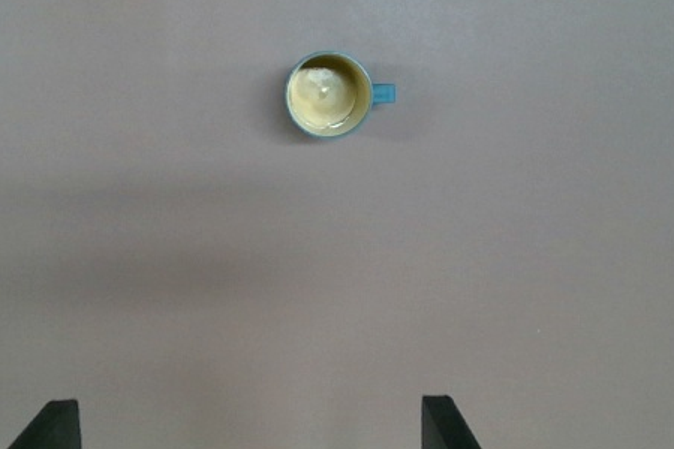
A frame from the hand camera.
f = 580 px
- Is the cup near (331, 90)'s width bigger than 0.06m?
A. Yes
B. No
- A.
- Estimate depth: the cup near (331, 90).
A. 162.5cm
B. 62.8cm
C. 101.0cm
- B.
